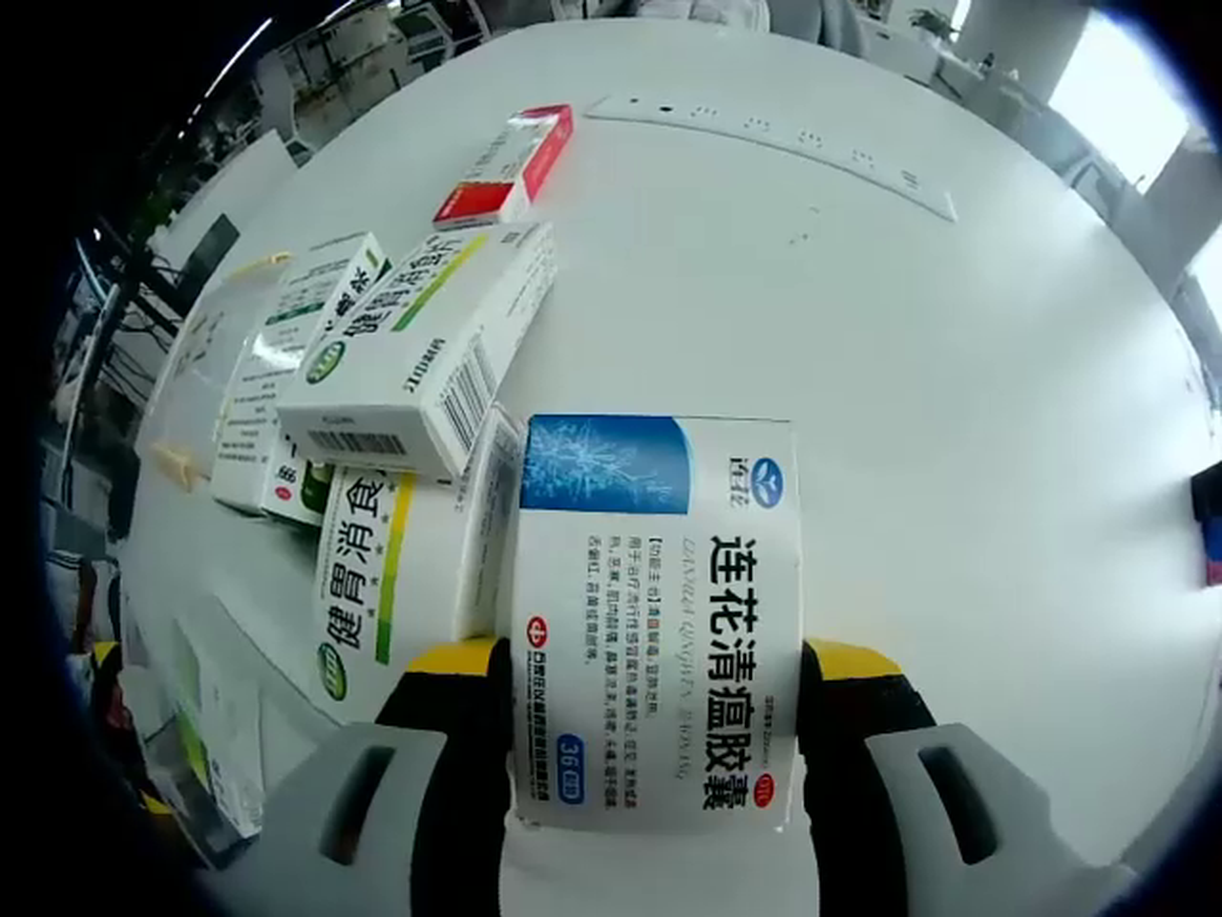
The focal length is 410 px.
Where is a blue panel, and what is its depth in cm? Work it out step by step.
Position in the image: (606, 465)
Edge pixels: (526, 464), (688, 464)
Size in pixels = 688 − 526 = 162 px
Real size ≈ 4.3 cm
Distance from the camera = focal length × real size ÷ size in pixels = 410 × 4.3 ÷ 162 = 10.9 cm
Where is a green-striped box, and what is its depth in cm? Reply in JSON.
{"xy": [373, 574], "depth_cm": 9.8}
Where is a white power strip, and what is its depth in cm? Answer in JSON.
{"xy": [802, 144], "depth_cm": 21.2}
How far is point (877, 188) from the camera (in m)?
0.199
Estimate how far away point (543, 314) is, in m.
0.159
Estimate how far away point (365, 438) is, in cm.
8.6
